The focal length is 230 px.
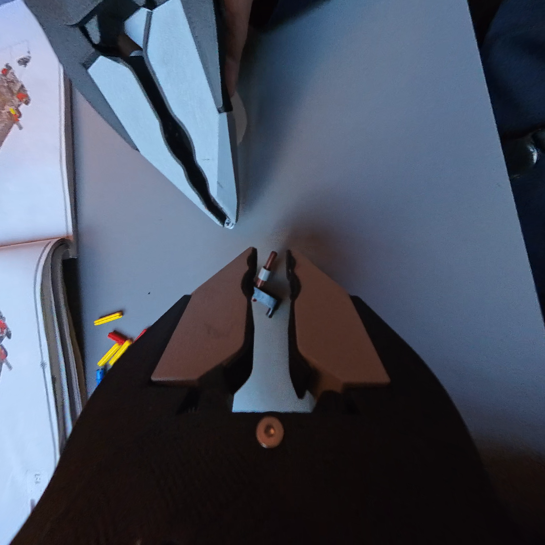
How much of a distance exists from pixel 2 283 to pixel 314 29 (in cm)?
31.7

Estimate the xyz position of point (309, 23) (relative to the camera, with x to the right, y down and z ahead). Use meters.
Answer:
(0.030, -0.199, 0.183)

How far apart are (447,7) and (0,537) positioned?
20.52 inches

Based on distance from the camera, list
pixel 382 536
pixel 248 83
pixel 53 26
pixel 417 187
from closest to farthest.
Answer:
pixel 382 536 < pixel 53 26 < pixel 417 187 < pixel 248 83

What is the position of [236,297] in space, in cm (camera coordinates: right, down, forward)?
(-1.5, 1.0, 9.4)

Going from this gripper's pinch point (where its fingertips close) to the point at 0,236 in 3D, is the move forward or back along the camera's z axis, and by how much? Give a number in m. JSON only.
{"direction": "forward", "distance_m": 0.053}

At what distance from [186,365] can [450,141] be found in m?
0.211

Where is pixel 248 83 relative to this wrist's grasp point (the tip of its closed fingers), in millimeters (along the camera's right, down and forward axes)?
(-19, -139, 34)

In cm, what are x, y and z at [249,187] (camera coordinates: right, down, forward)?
(-1.8, -6.7, 17.9)

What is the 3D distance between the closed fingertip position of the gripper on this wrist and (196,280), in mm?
69

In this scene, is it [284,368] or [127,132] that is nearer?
[127,132]

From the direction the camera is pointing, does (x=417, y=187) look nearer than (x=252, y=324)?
No

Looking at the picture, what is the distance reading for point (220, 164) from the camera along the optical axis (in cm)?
12.9

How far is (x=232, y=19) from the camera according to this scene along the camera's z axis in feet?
0.373

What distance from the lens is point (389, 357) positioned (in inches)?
2.75

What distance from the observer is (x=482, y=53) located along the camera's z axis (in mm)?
172

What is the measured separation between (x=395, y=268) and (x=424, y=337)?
0.049 meters

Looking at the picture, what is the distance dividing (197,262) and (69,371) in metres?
0.129

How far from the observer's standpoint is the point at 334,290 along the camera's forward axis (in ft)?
0.320

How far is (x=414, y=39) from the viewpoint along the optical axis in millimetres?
169

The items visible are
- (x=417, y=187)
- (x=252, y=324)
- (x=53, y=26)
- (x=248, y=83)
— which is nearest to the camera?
(x=252, y=324)

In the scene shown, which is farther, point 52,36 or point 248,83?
point 248,83

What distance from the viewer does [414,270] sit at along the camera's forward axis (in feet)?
0.510

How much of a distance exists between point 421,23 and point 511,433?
0.934 ft

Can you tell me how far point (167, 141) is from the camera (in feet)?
0.425

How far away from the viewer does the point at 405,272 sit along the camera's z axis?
15.6 cm

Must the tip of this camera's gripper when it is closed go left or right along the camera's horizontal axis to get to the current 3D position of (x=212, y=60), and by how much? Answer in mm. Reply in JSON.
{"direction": "left", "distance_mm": 26}
